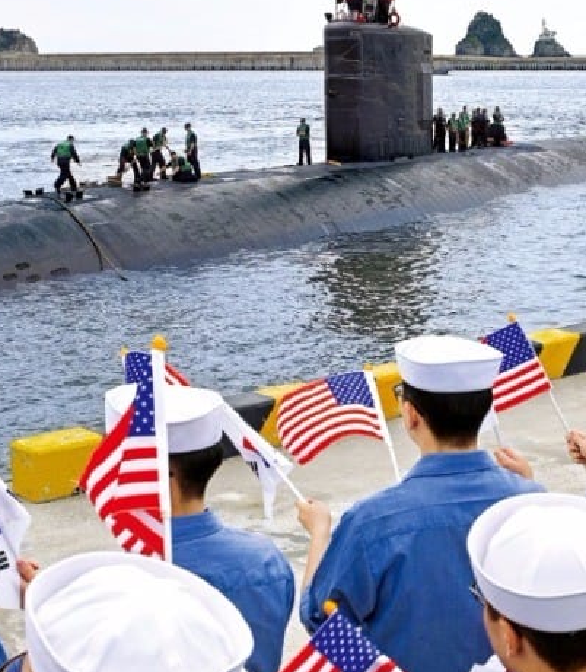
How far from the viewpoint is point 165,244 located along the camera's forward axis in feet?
69.2

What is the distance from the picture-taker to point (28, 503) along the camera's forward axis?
8076 mm

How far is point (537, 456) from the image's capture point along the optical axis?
29.6ft

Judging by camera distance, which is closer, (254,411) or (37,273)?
(254,411)

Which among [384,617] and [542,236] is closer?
[384,617]

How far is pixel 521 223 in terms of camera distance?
28188 millimetres

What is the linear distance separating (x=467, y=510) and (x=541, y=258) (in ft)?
74.0

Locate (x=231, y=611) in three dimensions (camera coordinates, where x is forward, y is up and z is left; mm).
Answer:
(2326, -497, 112)

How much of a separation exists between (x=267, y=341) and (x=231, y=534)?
46.1 ft

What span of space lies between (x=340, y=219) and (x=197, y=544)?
815 inches

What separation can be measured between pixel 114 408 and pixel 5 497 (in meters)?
0.65

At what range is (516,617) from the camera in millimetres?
2599

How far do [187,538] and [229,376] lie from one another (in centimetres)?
1220

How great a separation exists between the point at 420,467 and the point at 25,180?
159 feet

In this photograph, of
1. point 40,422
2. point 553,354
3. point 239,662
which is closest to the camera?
point 239,662

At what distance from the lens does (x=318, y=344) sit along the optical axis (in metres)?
17.6

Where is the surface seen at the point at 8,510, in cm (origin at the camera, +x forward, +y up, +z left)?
(365, -50, 81)

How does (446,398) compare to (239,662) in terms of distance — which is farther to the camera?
(446,398)

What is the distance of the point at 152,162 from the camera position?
27.4 metres

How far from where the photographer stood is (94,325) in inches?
698

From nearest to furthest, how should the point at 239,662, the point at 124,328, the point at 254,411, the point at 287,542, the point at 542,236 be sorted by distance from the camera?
the point at 239,662 < the point at 287,542 < the point at 254,411 < the point at 124,328 < the point at 542,236

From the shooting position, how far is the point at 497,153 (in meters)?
31.8

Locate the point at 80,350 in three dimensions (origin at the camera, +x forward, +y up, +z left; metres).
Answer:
(16.65, -0.19, 2.73)
